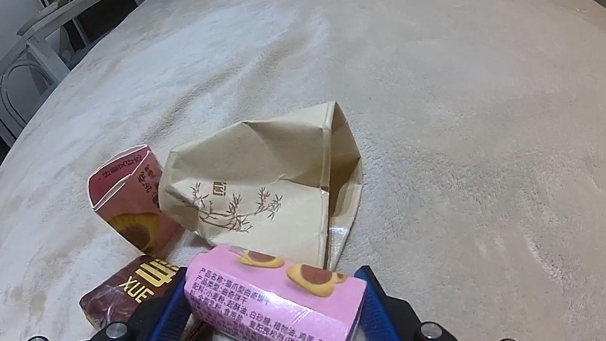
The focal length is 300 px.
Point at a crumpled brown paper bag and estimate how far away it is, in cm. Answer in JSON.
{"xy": [256, 193], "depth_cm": 13.1}
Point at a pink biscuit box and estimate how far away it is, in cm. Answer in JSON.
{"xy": [275, 309], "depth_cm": 9.4}
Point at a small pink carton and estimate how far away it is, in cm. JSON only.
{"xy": [131, 208], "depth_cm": 13.8}
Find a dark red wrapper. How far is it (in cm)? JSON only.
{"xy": [126, 294], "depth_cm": 12.8}
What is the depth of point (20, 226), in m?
0.24
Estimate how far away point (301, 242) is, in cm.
12.2
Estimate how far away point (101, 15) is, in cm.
133.8
